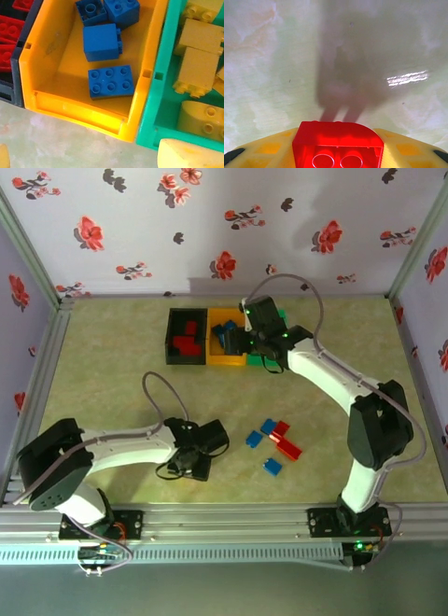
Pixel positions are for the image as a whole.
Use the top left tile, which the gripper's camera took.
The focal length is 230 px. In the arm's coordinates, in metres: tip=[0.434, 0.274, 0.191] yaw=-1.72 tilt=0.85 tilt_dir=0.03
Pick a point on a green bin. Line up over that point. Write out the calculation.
Green bin: at (166, 67)
Spot straight below the gripper: (115, 155)
Gap right in the picture ≈ 0.053 m
Gap up in the picture ≈ 0.066 m
Picture right, in the arm's axes = (cos(yaw), sin(yaw)) = (cos(-1.72), sin(-1.72)) = (-0.149, -0.989)
Picture up, in the arm's axes = (-sin(yaw), cos(yaw)) = (0.989, -0.149)
Move = gap right * picture right + gap up * picture up = 0.053 * (-0.149, -0.989) + 0.066 * (0.989, -0.149) = (0.057, -0.062) m
Target = tip + move = (0.434, 0.274) + (0.057, -0.062) = (0.491, 0.212) m
Distance to move = sqrt(0.057^2 + (-0.062)^2) = 0.084 m
Lined up already (within 0.02 m)? 0.084 >= 0.02, so no
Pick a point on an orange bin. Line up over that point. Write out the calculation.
Orange bin: at (47, 55)
Spot straight below the gripper: (115, 155)
Gap right in the picture ≈ -0.062 m
Gap up in the picture ≈ 0.103 m
Picture right, in the arm's axes = (cos(yaw), sin(yaw)) = (cos(-1.72), sin(-1.72)) = (-0.149, -0.989)
Picture up, in the arm's axes = (-sin(yaw), cos(yaw)) = (0.989, -0.149)
Move = gap right * picture right + gap up * picture up = -0.062 * (-0.149, -0.989) + 0.103 * (0.989, -0.149) = (0.111, 0.046) m
Target = tip + move = (0.434, 0.274) + (0.111, 0.046) = (0.545, 0.320) m
Distance to move = sqrt(0.111^2 + 0.046^2) = 0.120 m
Lined up already (within 0.02 m)? 0.120 >= 0.02, so no
